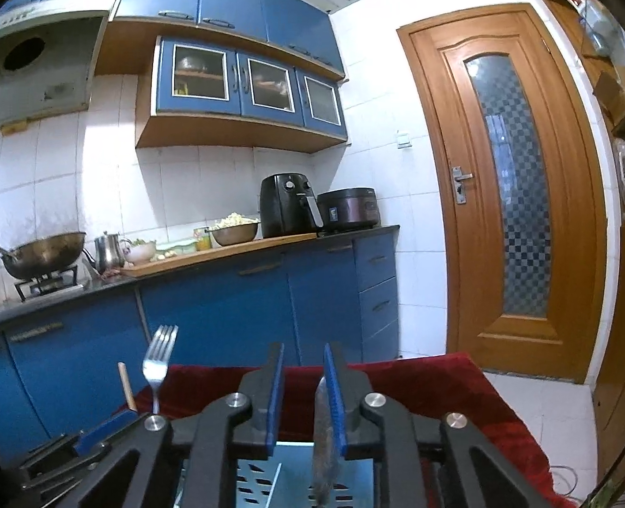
Please tell me the depth of the surface at (435, 136) as seen from the camera. In centimetres, please. Leave out the unit. -> 115.9
Please determine how far apart the surface at (435, 136) and the surface at (392, 341) are. In centimetres, please. Leave out the unit. -> 111.5
Which sits further from the lens, the surface at (392, 341) or the surface at (491, 174)? -> surface at (392, 341)
How far is the surface at (315, 149) from me, looking through this camera? In centimetres, please. Leave out the unit. -> 160.8
What's the 3D distance the surface at (315, 149) to the surface at (368, 200)? In centimetres, please. Leave out the unit. -> 54.5
What distance is the surface at (427, 137) from the camera at? In centimetres, please. Leave out the unit. -> 119.4
How much is the distance from the surface at (427, 137) to the surface at (469, 396)? In centimetres, please. Leave out the unit. -> 126.4
